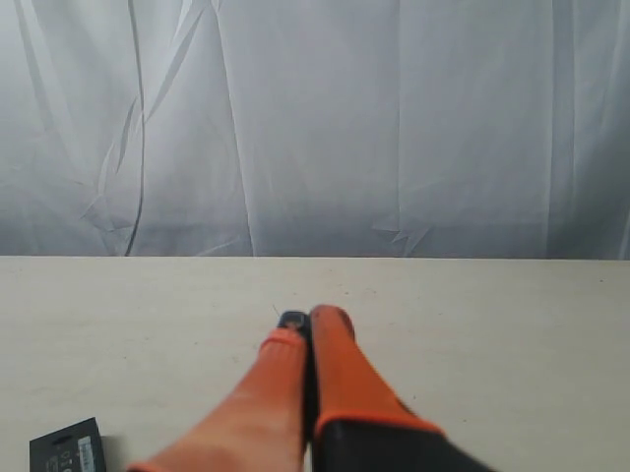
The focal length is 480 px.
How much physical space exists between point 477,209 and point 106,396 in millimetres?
543

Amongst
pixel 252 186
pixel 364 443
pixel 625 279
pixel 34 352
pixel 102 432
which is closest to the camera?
pixel 364 443

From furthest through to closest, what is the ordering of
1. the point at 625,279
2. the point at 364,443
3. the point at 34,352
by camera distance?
1. the point at 625,279
2. the point at 34,352
3. the point at 364,443

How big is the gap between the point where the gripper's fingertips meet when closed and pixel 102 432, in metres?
0.40

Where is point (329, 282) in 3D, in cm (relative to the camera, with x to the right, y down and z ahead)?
(2.1, 8.9, 64.4)

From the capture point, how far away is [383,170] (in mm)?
719

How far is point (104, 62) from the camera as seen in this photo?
704 millimetres

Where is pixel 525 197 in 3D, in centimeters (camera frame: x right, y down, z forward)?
(30.7, -2.8, 70.7)

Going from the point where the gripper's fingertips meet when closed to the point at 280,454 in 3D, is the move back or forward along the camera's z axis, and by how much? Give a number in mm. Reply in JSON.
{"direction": "back", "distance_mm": 59}

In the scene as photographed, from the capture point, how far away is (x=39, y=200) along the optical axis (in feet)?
2.67

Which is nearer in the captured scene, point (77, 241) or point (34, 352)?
point (34, 352)

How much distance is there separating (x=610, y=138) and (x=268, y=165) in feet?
1.56

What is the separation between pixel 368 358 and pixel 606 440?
0.22 metres

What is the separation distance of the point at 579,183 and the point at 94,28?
2.340ft

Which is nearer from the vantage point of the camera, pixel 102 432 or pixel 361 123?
pixel 102 432

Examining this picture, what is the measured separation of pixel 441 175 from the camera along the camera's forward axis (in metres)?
0.71

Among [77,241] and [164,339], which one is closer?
[164,339]

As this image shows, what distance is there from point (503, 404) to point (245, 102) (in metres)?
0.50

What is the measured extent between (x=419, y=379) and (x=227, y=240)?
1.377ft

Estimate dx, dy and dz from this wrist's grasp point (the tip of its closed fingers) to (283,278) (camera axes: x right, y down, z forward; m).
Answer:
(-0.039, 0.053, 0.536)

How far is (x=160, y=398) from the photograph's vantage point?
1.545 feet

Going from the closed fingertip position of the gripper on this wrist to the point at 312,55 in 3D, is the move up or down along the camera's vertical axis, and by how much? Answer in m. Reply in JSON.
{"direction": "up", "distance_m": 0.251}

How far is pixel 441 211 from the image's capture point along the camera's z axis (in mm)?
734

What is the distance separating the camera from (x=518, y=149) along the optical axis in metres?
0.68

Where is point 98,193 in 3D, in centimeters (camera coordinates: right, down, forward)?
(-34.9, -3.8, 79.5)

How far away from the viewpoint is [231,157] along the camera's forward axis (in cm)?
74.0

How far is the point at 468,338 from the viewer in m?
0.53
